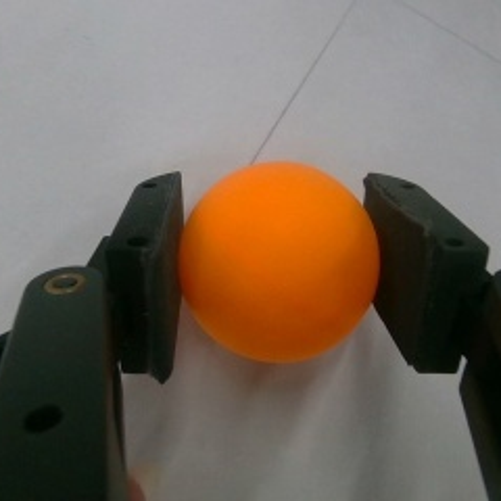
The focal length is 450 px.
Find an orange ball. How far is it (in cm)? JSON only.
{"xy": [278, 261], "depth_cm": 6.9}
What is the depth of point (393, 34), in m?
0.146
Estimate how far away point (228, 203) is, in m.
0.074
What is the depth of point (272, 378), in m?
0.107
